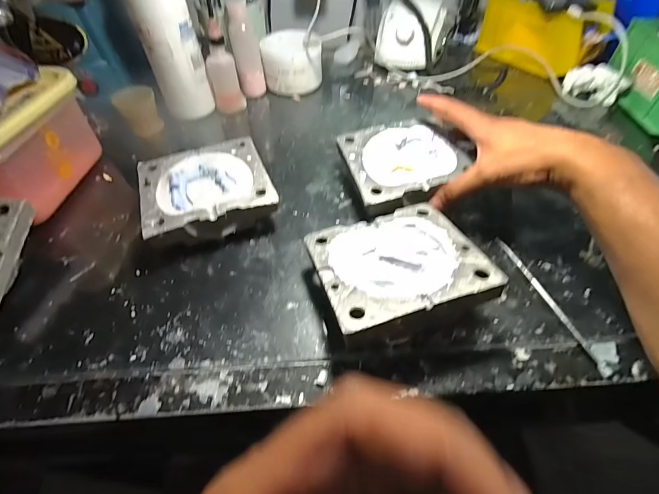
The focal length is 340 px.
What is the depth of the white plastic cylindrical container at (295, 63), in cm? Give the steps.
Edges: (291, 29), (291, 97)
Real size ≈ 10.6 cm
Size in pixels = 97 - 29 = 68 px
Depth = focal length × real size / size in pixels = 340 × 10.6 / 68 = 53.0 cm
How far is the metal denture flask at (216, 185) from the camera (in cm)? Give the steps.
Edges: (140, 224), (276, 190)
Real size ≈ 15.2 cm
Size in pixels = √((276 - 140)² + (224 - 190)²) = 140 px
Depth = focal length × real size / size in pixels = 340 × 15.2 / 140 = 36.9 cm
